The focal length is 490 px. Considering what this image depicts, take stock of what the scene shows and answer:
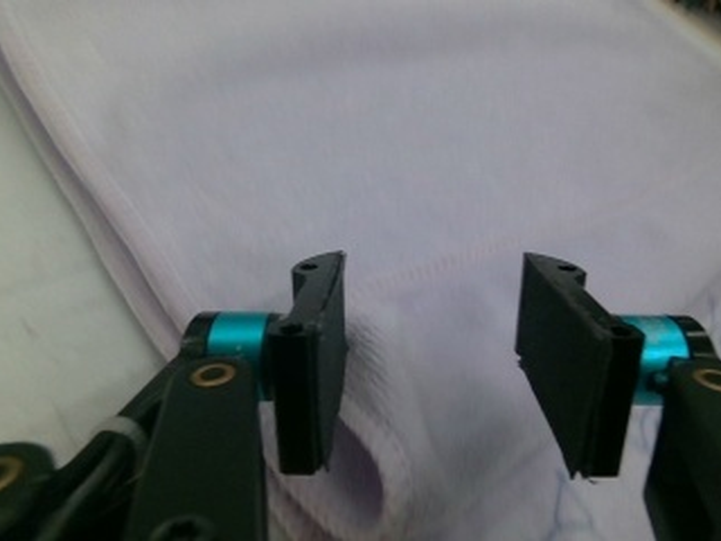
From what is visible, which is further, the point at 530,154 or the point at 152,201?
the point at 530,154

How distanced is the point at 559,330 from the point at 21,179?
0.438 ft

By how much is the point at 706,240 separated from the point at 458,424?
16.5 centimetres

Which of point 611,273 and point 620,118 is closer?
point 611,273

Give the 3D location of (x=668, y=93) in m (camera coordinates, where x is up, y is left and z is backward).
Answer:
(0.106, -0.184, -0.281)

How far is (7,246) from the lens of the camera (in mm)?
118

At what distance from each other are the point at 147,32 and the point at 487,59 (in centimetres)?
15.3

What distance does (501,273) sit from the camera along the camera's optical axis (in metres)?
0.155

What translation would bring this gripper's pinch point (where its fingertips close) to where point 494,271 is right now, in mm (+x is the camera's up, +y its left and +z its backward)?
(7, -27, -41)

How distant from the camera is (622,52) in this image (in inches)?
11.69

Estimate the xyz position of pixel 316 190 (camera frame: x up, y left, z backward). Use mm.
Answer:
(25, 13, -153)

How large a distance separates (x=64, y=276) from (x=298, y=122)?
8.9 cm

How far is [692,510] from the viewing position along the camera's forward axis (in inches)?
2.36

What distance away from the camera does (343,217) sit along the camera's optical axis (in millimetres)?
148

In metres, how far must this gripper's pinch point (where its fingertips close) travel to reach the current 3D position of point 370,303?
0.017

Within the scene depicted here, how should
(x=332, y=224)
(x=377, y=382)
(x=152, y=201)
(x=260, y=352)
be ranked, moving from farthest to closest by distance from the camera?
1. (x=332, y=224)
2. (x=152, y=201)
3. (x=377, y=382)
4. (x=260, y=352)

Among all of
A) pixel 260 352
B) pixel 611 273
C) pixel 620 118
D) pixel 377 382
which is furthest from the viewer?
pixel 620 118

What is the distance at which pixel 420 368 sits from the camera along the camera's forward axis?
11.3cm

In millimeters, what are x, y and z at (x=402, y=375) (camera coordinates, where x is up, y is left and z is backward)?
(-23, -9, -106)

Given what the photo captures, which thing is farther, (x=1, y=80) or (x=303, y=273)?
(x=1, y=80)

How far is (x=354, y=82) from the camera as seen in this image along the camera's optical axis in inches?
7.60

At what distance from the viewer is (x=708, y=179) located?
0.233 meters

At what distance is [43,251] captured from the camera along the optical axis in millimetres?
119

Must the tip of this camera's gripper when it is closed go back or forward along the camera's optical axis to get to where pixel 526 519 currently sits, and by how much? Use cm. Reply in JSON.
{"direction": "back", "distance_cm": 1.8}

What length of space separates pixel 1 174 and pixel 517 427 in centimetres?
14.2

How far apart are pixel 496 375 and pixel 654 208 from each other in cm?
13.7

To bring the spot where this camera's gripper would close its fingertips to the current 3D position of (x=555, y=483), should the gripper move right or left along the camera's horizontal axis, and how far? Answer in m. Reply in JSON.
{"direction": "right", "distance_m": 0.027}
